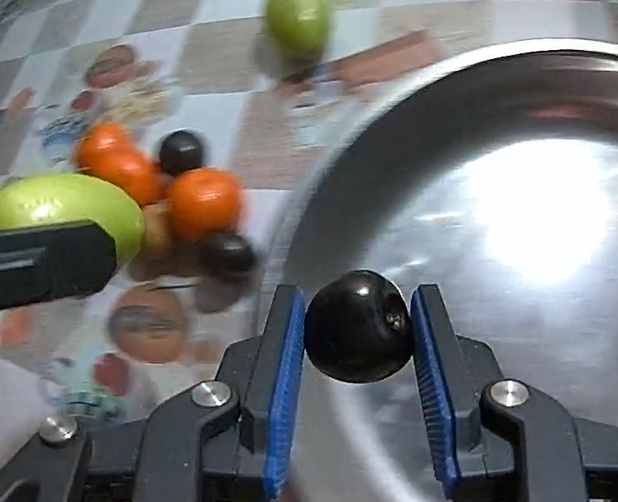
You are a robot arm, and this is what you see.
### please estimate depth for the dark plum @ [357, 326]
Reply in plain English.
The distance between the lens and the dark plum @ [357, 326] is 11.4 centimeters.

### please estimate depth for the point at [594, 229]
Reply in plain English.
The distance between the lens and the point at [594, 229] is 18.6 centimeters.

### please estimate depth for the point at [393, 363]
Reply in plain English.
The distance between the lens and the point at [393, 363] is 11.6 centimeters.

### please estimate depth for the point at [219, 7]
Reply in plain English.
The distance between the lens and the point at [219, 7] is 31.5 centimeters.

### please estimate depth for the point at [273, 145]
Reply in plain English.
The distance between the lens and the point at [273, 145] is 25.6 centimeters.

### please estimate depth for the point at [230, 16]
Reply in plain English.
The distance between the lens and the point at [230, 16] is 30.8 centimeters.

